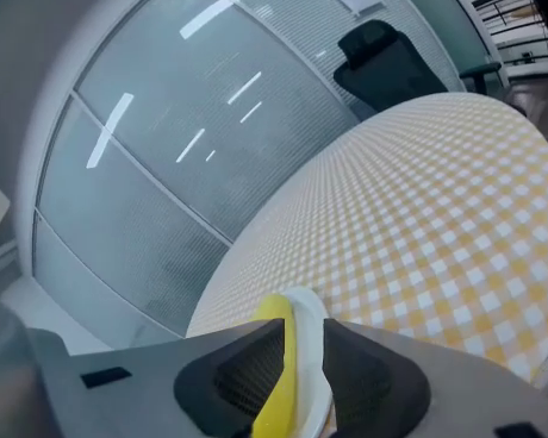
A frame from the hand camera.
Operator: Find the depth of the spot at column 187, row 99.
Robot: Looks like 0.880 m.
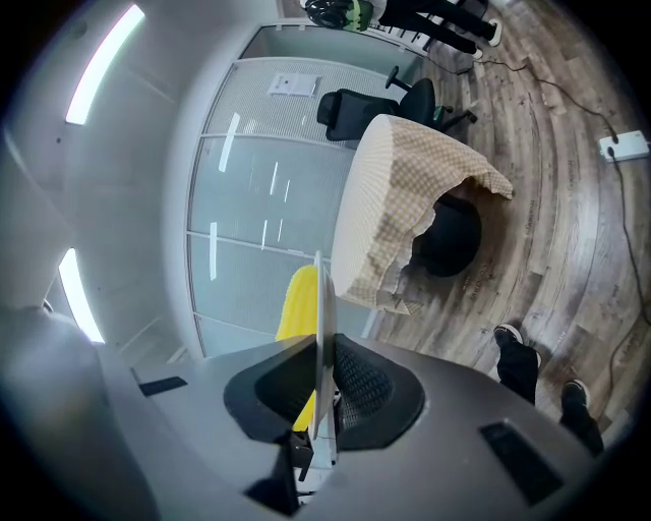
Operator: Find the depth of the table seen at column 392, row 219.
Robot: Looks like 0.392 m.
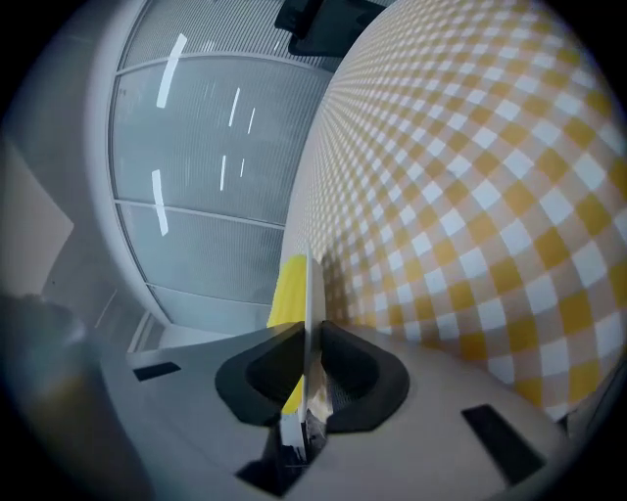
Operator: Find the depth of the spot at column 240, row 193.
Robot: Looks like 0.911 m.
